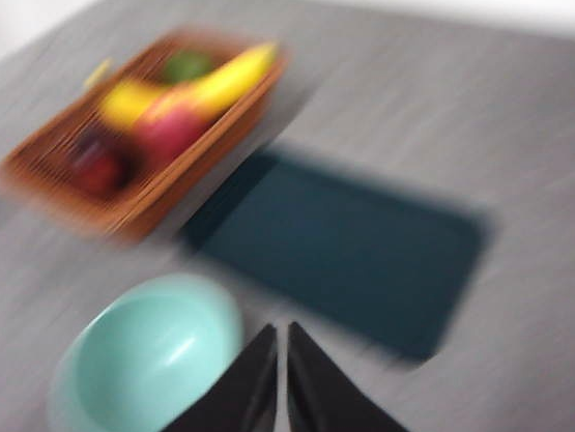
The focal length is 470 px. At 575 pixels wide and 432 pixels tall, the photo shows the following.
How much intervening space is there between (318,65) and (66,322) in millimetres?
476

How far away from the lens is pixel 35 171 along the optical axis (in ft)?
1.68

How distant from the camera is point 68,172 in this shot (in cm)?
54.1

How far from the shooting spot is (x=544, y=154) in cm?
51.0

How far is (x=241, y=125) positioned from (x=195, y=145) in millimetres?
92

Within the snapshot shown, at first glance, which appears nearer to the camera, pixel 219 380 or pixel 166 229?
pixel 219 380

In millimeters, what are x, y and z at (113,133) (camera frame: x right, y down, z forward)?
(-200, -95, 537)

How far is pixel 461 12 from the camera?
698 mm

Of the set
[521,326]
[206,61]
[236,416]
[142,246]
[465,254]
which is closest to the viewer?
[236,416]

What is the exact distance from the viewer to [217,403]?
8.1 cm

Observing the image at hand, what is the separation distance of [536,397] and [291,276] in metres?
0.21

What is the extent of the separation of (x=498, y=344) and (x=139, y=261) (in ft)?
1.08

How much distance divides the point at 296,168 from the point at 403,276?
0.18m

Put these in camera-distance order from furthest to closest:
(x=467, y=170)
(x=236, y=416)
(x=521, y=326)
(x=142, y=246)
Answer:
(x=467, y=170) → (x=142, y=246) → (x=521, y=326) → (x=236, y=416)

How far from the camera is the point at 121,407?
0.35 m

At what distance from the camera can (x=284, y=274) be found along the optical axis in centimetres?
42.9

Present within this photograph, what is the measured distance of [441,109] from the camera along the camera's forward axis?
22.94 inches

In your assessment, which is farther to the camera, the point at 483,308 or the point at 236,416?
the point at 483,308

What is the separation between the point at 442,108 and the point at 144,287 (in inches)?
16.13

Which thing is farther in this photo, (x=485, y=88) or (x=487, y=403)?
(x=485, y=88)

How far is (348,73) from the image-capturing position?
661 mm

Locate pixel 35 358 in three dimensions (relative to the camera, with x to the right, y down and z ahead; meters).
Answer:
(-0.216, 0.123, 0.397)

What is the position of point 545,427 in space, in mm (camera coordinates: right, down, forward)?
(178, 146, 323)
